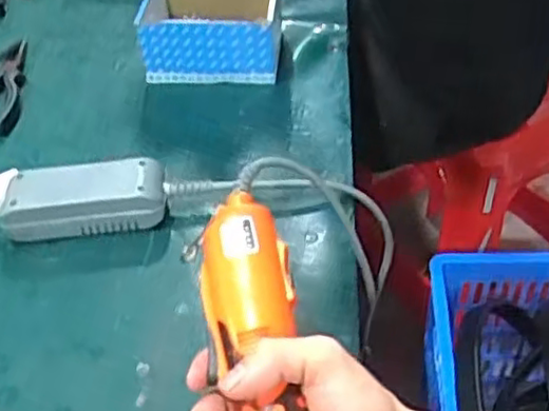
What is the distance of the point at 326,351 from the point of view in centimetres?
37.3

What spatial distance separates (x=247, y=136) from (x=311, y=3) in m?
0.24

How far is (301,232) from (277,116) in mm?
159

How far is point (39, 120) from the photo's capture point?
2.247ft

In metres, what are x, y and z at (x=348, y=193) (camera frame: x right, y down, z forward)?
(0.060, -0.010, 0.574)

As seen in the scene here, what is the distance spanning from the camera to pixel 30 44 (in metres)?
0.76

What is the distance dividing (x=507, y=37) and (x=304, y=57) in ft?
1.77

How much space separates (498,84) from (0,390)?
99.7 cm

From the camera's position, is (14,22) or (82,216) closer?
(82,216)

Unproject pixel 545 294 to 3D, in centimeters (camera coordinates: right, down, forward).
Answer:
(38.3, 12.6, 101.5)

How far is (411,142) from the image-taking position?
132.3 centimetres

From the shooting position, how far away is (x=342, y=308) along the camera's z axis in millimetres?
502

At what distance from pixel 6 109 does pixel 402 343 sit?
0.72 m

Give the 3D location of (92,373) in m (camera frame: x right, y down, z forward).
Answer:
(-0.119, 0.110, 0.477)

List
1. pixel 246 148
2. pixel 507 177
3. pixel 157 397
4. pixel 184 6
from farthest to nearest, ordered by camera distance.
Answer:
pixel 507 177
pixel 184 6
pixel 246 148
pixel 157 397

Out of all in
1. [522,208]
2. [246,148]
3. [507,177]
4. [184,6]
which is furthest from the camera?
[522,208]

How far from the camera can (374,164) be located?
1399mm

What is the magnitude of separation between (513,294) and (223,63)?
558mm

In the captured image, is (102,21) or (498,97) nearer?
(102,21)

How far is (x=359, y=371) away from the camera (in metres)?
0.37

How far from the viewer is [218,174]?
637mm

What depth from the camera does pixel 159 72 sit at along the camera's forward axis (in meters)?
0.71

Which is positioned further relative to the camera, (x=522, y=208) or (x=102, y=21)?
(x=522, y=208)
